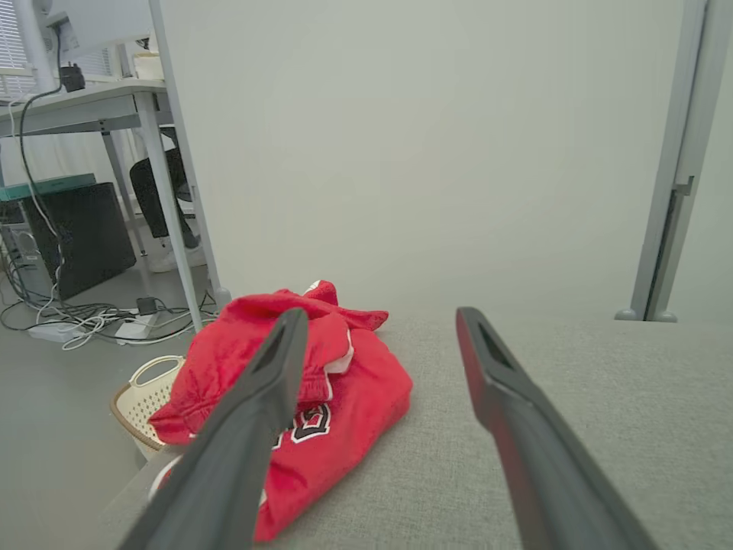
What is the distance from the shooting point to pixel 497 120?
0.674 meters

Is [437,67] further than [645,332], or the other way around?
[437,67]

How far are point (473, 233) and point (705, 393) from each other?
0.513 meters

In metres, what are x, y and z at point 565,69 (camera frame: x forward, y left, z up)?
(0.616, -0.336, 0.348)

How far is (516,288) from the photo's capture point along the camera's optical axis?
0.766 meters

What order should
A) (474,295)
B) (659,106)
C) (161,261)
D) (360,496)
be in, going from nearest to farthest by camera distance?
(360,496) < (659,106) < (474,295) < (161,261)

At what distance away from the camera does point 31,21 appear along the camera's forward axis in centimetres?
111.9

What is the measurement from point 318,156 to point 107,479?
0.786 metres

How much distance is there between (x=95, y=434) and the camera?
88.7 cm

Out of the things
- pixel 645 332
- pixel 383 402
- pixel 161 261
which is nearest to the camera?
pixel 383 402

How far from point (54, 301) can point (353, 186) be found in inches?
63.96

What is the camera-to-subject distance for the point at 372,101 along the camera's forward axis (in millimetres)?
730

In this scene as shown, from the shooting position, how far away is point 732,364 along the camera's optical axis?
1.028ft

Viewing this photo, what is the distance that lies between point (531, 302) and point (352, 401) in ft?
1.996

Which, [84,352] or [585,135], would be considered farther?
[84,352]

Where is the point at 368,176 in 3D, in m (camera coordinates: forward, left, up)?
(0.783, -0.005, 0.205)

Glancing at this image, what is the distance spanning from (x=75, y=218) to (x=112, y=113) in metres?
0.942

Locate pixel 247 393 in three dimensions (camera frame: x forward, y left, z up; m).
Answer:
(0.075, 0.024, -0.024)

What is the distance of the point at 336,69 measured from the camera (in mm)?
730

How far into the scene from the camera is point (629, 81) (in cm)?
59.2

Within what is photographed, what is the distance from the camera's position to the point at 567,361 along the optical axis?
1.143ft

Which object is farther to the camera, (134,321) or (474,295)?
(134,321)

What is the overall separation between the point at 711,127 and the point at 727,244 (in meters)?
0.210
